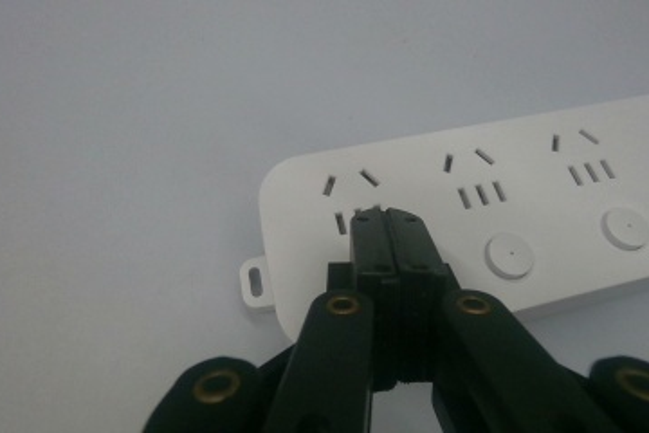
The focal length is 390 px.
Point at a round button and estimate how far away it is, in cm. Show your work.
Location: (509, 253)
Edge pixels: (485, 256), (532, 256)
Size in pixels = 532 - 485 = 47 px
Physical size ~ 1.5 cm
Distance = focal length * physical size / size in pixels = 390 * 1.5 / 47 = 12.4 cm
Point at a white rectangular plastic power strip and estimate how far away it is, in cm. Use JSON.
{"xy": [565, 201], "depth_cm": 13.0}
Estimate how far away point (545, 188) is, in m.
0.132
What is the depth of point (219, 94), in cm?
18.3
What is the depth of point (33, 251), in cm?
14.7
